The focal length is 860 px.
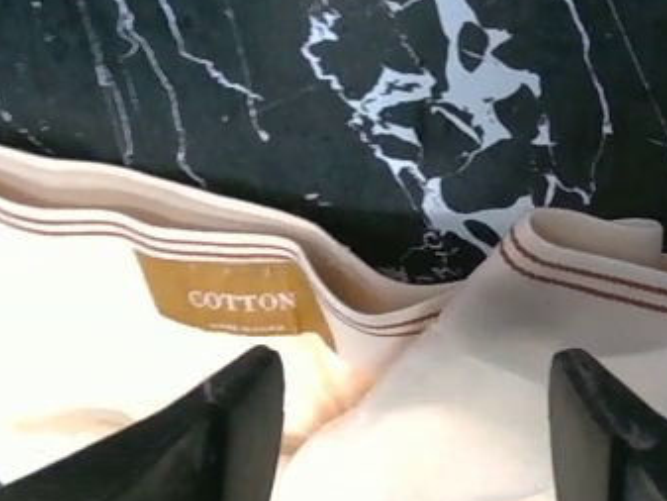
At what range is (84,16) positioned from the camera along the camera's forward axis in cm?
21.1

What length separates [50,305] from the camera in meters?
0.263

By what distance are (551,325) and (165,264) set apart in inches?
4.09

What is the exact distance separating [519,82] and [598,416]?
0.083 meters

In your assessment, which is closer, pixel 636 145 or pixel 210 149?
pixel 636 145

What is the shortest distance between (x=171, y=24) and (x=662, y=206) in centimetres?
11.5

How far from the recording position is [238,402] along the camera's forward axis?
116mm

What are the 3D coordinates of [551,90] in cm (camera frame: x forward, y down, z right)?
(16.3, -3.1, 4.2)

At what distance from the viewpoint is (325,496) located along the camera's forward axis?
0.748 ft

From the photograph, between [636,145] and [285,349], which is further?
[285,349]

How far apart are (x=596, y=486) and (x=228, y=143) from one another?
0.140 meters

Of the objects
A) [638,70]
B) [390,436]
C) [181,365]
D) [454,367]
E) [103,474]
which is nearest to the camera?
[103,474]

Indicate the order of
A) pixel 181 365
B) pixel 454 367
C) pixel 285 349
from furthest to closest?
pixel 181 365 > pixel 285 349 > pixel 454 367

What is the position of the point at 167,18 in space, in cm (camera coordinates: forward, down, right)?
(19.9, -5.2, -3.6)

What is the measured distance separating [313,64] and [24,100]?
8.9 centimetres

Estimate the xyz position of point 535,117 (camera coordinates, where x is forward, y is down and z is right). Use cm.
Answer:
(16.8, -2.7, 4.1)

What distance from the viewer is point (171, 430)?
10.6cm

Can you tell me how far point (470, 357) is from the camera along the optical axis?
0.590 feet

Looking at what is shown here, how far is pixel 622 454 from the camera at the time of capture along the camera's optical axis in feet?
0.297

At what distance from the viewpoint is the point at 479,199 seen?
185mm

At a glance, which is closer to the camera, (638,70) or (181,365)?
(638,70)

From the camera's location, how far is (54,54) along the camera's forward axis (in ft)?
0.727
